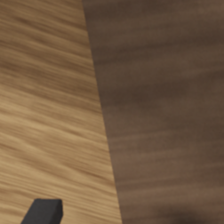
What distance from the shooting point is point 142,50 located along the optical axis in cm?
12.8

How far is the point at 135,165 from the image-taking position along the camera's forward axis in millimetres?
141

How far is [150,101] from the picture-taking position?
133mm

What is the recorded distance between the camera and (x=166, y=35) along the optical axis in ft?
0.411

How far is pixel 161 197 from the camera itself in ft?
0.474

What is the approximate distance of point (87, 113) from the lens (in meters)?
0.138

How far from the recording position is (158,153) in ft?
0.455
